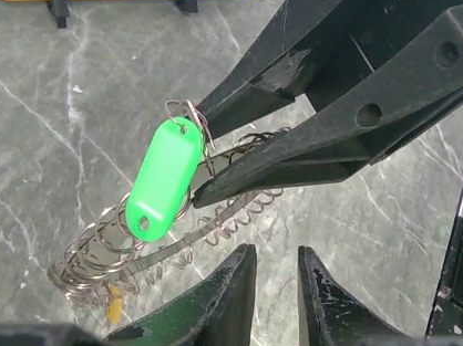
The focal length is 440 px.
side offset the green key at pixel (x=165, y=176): Left by 49 millimetres.
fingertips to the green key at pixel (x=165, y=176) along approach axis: 28 millimetres.
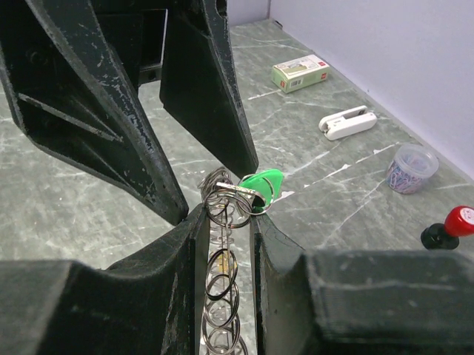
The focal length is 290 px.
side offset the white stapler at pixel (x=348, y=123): Right by 188 millimetres.
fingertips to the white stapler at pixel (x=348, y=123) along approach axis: 314 millimetres.
